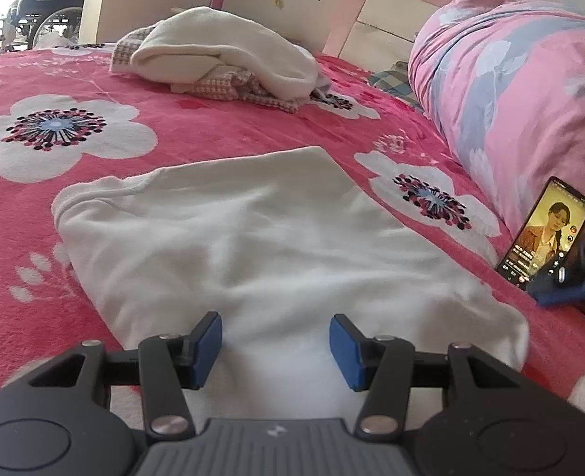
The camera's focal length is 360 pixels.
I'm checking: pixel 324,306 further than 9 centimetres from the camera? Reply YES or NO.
YES
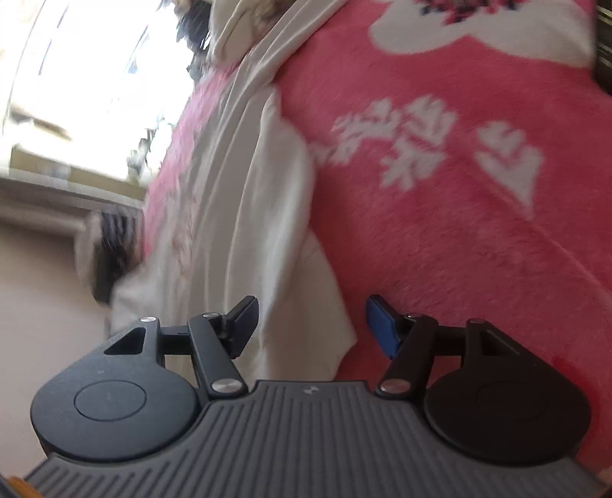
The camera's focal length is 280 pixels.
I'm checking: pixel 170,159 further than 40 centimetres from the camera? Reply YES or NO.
YES
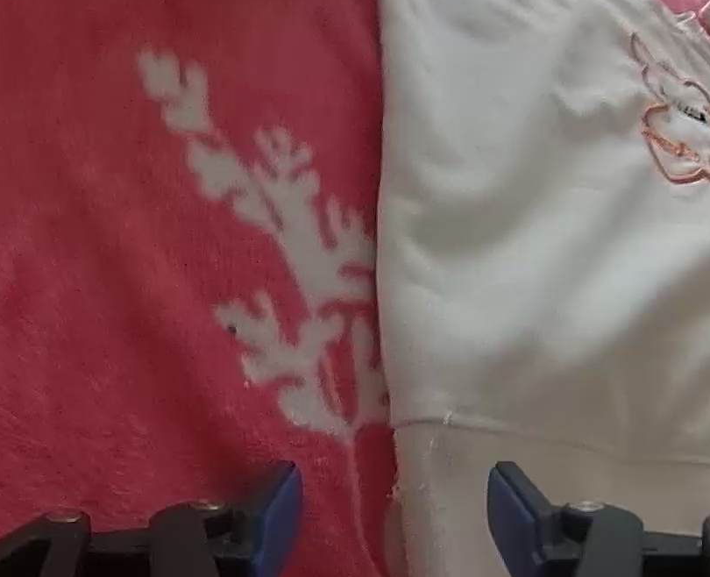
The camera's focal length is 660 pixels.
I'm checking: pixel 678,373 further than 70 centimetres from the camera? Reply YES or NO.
NO
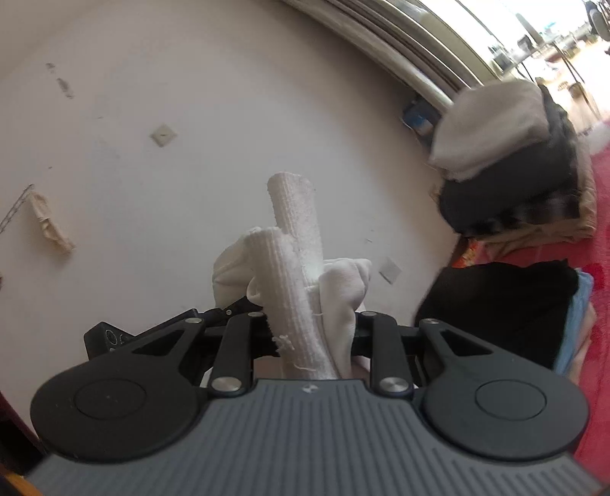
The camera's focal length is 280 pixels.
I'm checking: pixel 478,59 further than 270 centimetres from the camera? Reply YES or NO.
NO
